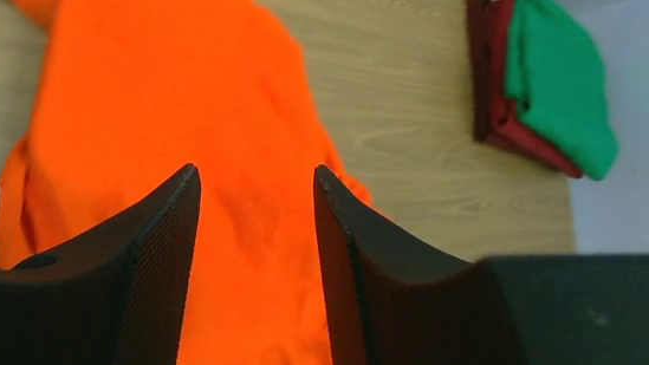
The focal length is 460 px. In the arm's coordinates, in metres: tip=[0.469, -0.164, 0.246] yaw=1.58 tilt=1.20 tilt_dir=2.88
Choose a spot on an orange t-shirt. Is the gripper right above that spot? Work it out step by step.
Orange t-shirt: pixel (169, 71)
Where the gripper would land: (101, 205)
Offset right in the image ≈ 0.046 m
Offset up in the image ≈ 0.105 m
Image right, in the arm's axes = (cos(yaw), sin(yaw)) = (cos(1.58), sin(1.58)) = (-0.009, 1.000)
Image up, in the arm's axes = (-sin(yaw), cos(yaw)) = (-1.000, -0.009)
Move = offset right × image right + offset up × image up = 0.046 × (-0.009, 1.000) + 0.105 × (-1.000, -0.009) = (-0.105, 0.045) m
Target = tip + move = (0.469, -0.164) + (-0.105, 0.045) = (0.364, -0.119) m
Distance to move = √((-0.105)² + 0.045²) = 0.114 m
Lined up (within 0.02 m)? 0.114 ≥ 0.02, so no
